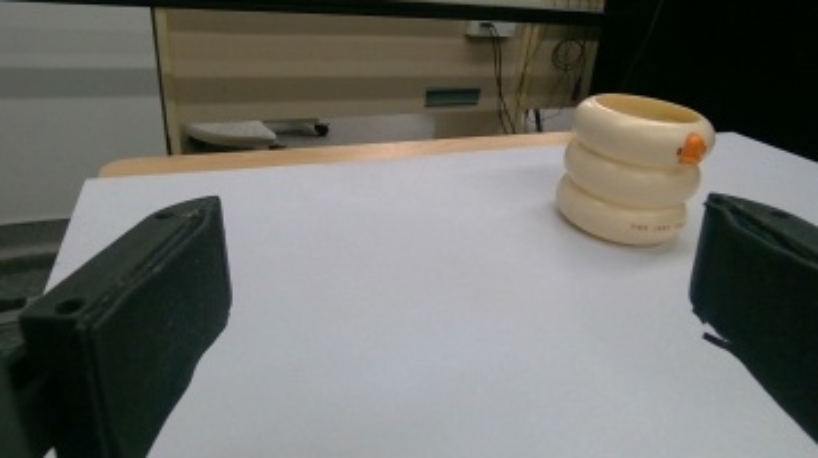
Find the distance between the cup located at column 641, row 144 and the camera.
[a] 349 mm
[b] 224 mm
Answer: [a]
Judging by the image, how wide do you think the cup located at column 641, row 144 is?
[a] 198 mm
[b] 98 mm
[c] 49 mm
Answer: [b]
